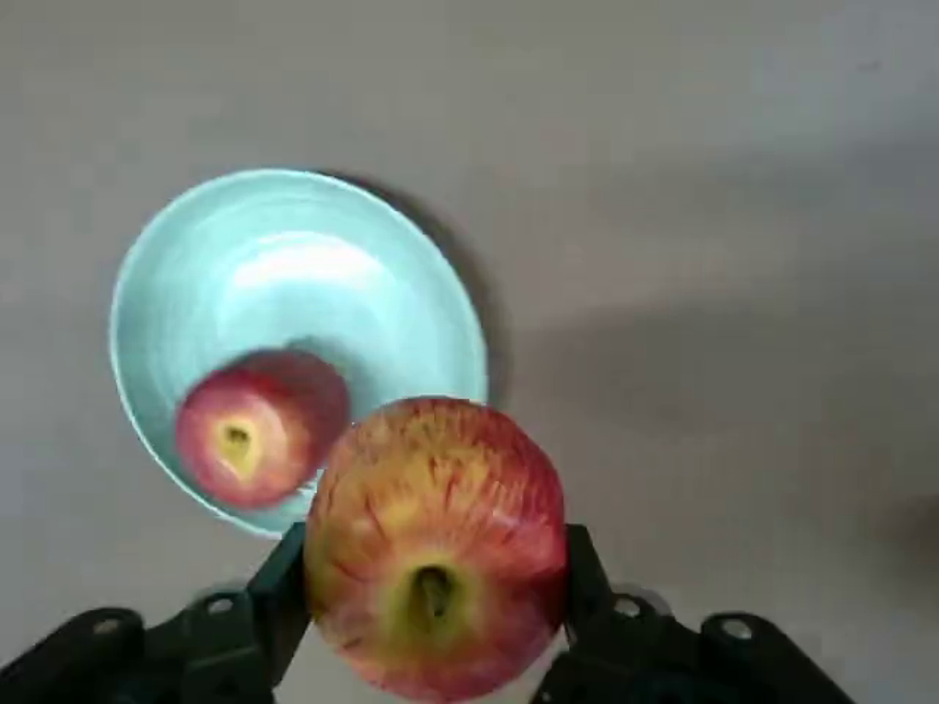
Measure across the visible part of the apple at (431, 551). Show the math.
Real size ≈ 5.8 cm
Opposite edges: (305, 551), (565, 551)
Size in pixels = 565 - 305 = 260 px
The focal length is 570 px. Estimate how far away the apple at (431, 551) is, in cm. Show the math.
Distance = focal length * real size / size in pixels = 570 * 5.8 / 260 = 12.7 cm
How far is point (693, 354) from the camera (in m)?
0.293
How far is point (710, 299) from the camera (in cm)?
28.5
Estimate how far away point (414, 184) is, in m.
0.287
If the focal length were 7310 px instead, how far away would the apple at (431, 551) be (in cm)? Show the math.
Distance = focal length * real size / size in pixels = 7310 * 5.8 / 260 = 163.1 cm
